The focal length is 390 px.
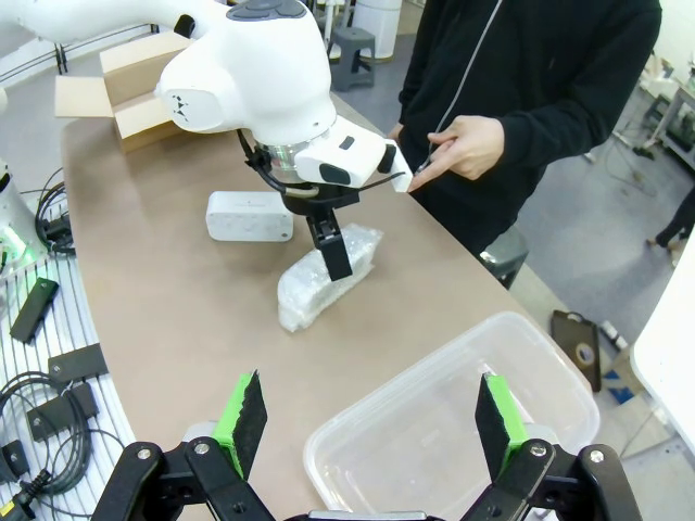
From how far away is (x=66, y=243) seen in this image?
0.74m

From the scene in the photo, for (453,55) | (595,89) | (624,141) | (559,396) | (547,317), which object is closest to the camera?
(559,396)

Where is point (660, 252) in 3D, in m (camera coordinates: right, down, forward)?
(2.260, -0.118, 2.210)

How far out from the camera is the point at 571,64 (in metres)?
0.53

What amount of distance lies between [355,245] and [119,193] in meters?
0.48

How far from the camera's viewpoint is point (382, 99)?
269.9cm

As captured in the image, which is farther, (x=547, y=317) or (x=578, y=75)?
(x=547, y=317)

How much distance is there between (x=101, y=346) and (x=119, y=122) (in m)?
0.42

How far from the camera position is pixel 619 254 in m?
2.12

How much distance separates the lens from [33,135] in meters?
2.08

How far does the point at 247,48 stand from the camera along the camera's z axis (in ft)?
0.93

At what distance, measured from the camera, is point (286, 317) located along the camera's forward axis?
1.724ft

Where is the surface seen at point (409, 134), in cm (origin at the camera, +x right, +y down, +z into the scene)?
(14.1, -30.5, 85.1)

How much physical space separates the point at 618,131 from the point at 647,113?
957 millimetres

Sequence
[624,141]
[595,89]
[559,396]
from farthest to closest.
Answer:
[624,141] → [595,89] → [559,396]

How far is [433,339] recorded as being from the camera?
561mm

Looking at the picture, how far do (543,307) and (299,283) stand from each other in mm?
1640

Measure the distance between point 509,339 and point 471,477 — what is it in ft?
0.62

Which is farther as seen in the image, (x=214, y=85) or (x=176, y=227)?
(x=176, y=227)

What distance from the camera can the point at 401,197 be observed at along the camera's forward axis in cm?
73.8

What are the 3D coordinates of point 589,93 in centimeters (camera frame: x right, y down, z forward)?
(40.3, -29.2, 52.7)

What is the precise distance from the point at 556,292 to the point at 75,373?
2.04 meters

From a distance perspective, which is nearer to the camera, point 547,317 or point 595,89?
point 595,89
